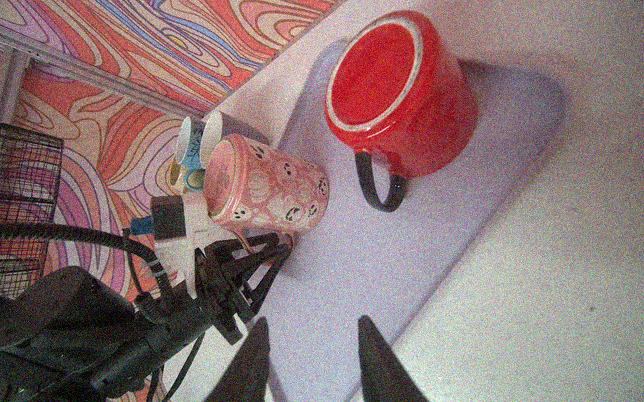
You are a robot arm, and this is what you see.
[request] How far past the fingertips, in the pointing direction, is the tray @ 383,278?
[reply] 0.092 m
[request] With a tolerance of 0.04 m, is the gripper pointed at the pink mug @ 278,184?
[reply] yes
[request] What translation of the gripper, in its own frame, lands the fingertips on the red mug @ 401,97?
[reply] right by 0.054 m, up by 0.079 m, forward by 0.076 m
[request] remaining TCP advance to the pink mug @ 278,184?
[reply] 0.147 m
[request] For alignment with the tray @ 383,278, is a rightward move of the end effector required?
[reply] yes
